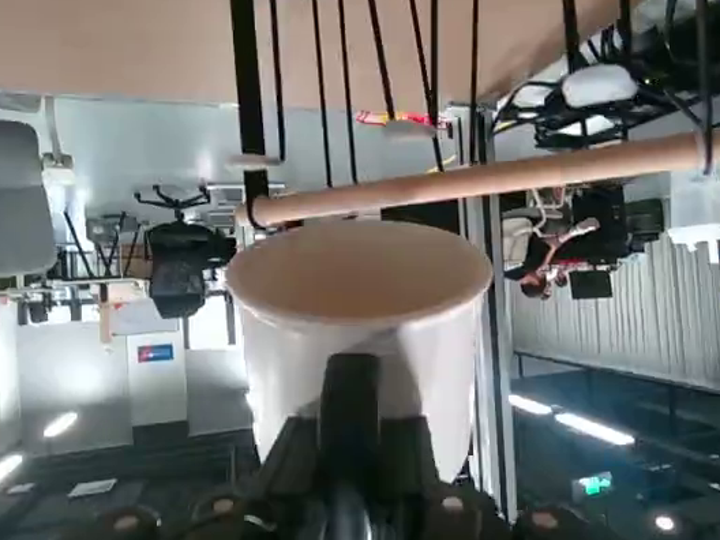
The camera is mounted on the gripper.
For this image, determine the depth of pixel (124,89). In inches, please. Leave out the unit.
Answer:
21.5
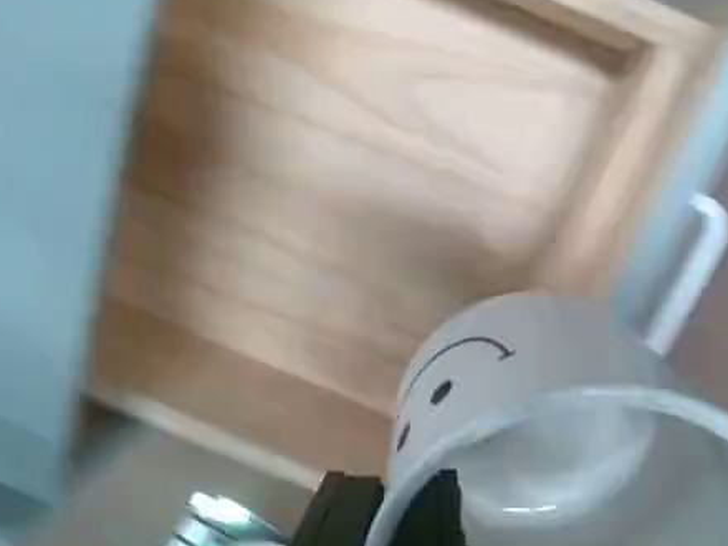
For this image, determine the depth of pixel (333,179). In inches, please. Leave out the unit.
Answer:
15.5
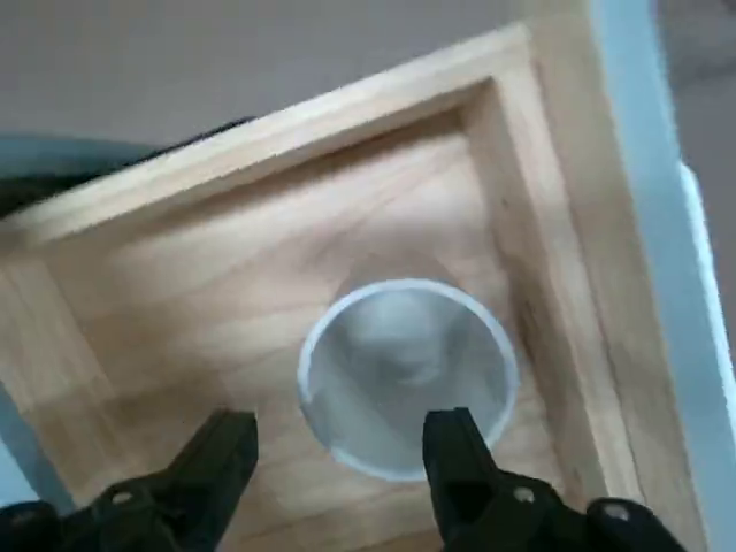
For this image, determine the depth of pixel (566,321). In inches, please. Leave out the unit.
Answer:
7.3
